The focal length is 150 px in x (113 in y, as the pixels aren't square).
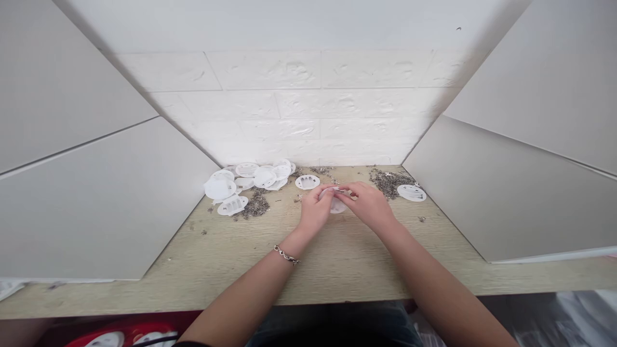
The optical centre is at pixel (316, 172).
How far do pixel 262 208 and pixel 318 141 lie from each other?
0.894 feet

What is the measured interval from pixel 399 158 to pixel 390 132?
0.457 feet

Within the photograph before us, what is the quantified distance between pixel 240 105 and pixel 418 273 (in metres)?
0.504

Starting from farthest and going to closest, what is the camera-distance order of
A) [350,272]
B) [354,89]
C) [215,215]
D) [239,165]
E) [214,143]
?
[239,165] → [214,143] → [215,215] → [354,89] → [350,272]

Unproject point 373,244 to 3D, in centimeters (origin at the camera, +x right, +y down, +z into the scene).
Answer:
(11.1, 18.7, 29.7)

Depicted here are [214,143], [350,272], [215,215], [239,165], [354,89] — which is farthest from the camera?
[239,165]

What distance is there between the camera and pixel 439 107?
35.8 centimetres

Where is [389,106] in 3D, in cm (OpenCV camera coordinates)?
(16.5, -20.1, 34.7)

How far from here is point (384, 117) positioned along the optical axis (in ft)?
1.212

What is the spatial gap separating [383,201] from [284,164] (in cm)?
31.2

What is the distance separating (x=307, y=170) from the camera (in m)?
0.491

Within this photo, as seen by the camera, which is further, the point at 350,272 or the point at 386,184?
the point at 386,184

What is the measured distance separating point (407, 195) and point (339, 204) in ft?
0.660

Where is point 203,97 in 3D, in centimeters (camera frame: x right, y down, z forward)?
(-23.6, -21.0, 31.7)

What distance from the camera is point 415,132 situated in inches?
16.23

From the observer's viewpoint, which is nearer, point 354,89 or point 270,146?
point 354,89

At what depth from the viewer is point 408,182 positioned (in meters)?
0.441

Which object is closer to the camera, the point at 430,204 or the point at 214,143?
the point at 430,204

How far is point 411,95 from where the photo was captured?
13.00 inches

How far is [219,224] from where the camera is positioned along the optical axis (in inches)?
13.33

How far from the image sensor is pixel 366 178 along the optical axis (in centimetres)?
45.5

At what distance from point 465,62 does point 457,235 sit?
0.446 meters

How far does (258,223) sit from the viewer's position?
0.336m
